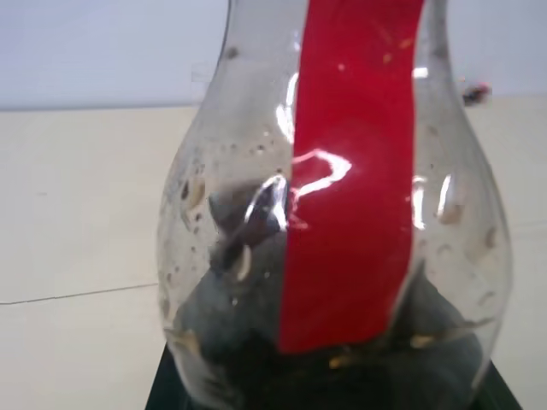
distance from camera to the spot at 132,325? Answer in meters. 0.219 m.
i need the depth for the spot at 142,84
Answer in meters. Maybe 0.506 m.
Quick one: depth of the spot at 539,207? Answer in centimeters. Estimated at 33.1 cm.
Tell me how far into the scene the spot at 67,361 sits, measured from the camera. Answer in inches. Around 7.8 in.
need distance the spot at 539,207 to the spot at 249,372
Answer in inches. About 15.0 in apart.
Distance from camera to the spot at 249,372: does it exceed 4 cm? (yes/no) yes
